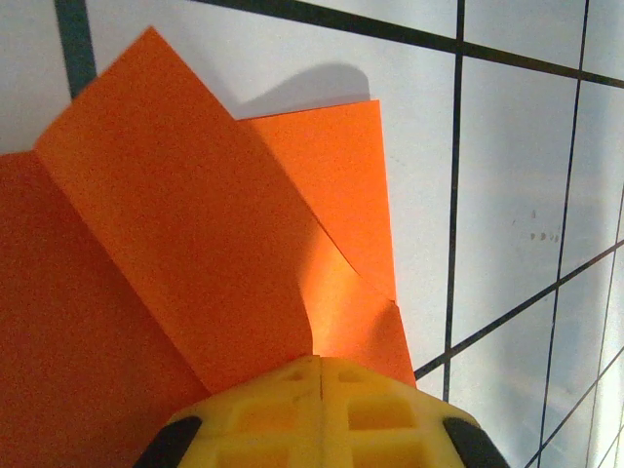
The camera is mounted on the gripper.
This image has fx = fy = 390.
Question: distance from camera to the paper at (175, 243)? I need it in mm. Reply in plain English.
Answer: Measured from the camera, the paper at (175, 243) is 66 millimeters away.

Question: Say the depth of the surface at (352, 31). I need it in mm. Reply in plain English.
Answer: Seen from the camera, the surface at (352, 31) lies at a depth of 86 millimeters.

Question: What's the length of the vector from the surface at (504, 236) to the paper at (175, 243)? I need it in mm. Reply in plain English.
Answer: The segment joining the surface at (504, 236) and the paper at (175, 243) has a length of 129 millimeters.

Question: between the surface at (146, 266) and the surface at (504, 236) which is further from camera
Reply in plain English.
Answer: Of the pair the surface at (146, 266) and the surface at (504, 236), the one farther out is the surface at (504, 236).

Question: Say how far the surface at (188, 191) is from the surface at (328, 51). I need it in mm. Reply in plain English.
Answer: distance from the surface at (188, 191) to the surface at (328, 51) is roughly 44 millimeters

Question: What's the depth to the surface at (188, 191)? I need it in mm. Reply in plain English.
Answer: The range from the camera to the surface at (188, 191) is 65 millimeters.

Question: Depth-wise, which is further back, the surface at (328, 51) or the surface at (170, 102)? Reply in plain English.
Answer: Between the surface at (328, 51) and the surface at (170, 102), the more distant from the lens is the surface at (328, 51).

